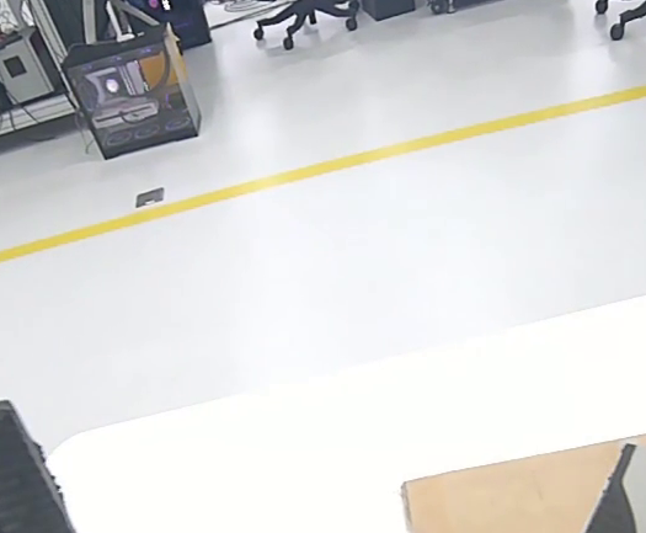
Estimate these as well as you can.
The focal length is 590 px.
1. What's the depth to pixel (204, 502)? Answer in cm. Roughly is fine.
Depth: 49 centimetres.
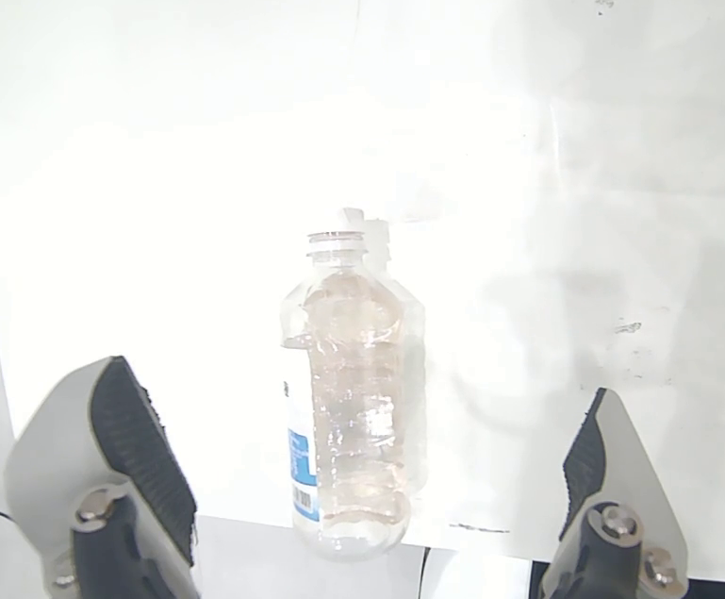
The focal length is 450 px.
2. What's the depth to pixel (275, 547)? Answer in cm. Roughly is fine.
Depth: 102 centimetres.
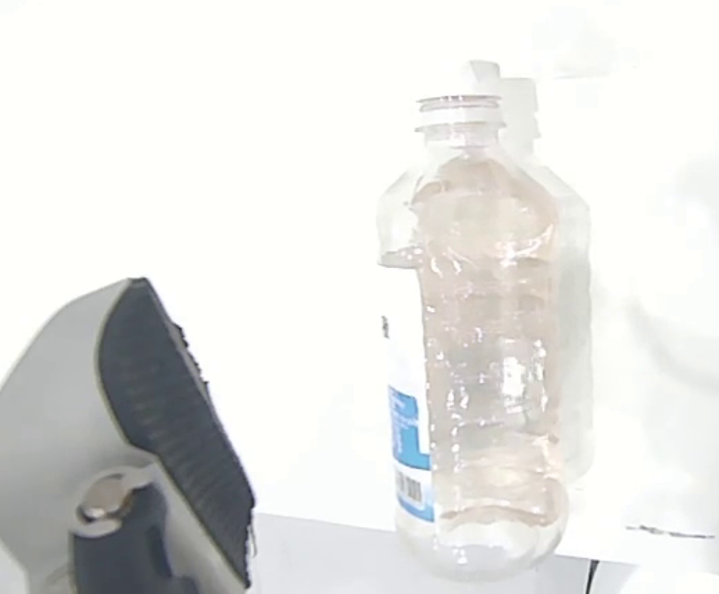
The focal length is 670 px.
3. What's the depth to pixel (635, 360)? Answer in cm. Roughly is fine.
Depth: 25 centimetres.
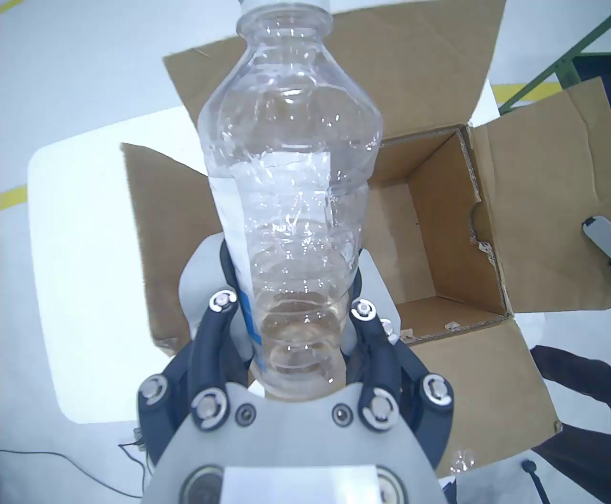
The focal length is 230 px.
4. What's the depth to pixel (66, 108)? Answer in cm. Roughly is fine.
Depth: 112 centimetres.
